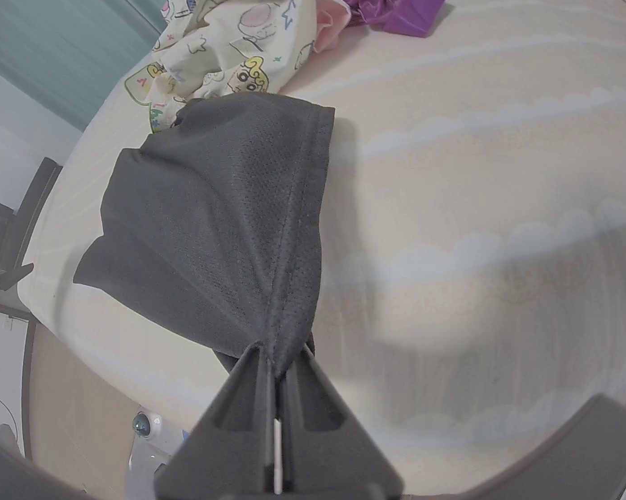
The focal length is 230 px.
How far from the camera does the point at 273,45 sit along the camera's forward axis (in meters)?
0.155

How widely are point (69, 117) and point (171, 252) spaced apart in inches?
115.79

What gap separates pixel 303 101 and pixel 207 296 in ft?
0.458

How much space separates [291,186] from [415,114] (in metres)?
0.098

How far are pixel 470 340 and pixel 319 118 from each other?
14.0 cm

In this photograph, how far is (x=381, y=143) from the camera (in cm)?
13.7

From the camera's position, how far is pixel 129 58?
40.24 inches

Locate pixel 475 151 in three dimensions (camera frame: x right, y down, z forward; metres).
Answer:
(0.094, -0.052, 0.113)

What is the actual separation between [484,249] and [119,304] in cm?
28.7

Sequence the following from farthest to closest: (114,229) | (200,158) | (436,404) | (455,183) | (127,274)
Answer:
(114,229) → (127,274) → (200,158) → (455,183) → (436,404)

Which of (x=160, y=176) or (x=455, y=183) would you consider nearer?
(x=455, y=183)

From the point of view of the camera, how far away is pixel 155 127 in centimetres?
17.6

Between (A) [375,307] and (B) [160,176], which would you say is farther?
(B) [160,176]

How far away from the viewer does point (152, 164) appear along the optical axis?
0.578 ft

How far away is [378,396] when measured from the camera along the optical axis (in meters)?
0.098

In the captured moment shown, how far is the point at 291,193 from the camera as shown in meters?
0.113

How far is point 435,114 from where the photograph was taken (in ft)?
0.421

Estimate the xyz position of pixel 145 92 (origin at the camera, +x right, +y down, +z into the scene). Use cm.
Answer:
(-16.3, -15.5, 16.0)

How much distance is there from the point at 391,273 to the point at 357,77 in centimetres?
16.0

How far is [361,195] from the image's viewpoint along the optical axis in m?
0.132

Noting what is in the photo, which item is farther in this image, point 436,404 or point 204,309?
point 204,309

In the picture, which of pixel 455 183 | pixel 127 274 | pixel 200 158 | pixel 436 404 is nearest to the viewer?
pixel 436 404

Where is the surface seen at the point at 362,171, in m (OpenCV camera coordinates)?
(0.031, -0.046, 0.136)
